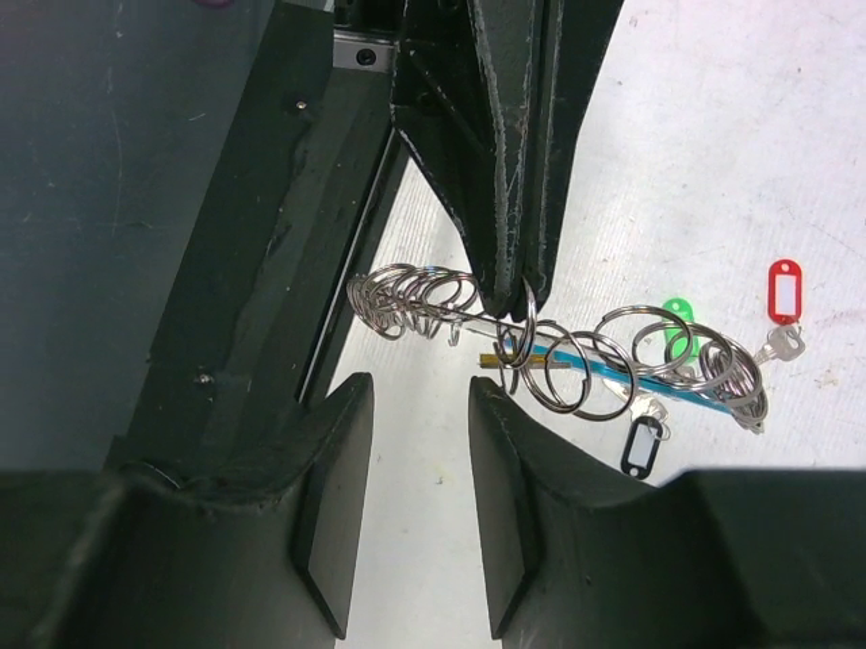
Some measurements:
Relative to the hand, does the red-tagged key fall on the left or right? Answer in a sentence.

I'd say right.

Given the gripper's current pointing direction, how far ahead of the fingertips is the red-tagged key? Round it. Answer in a sentence.

It's 20 centimeters.

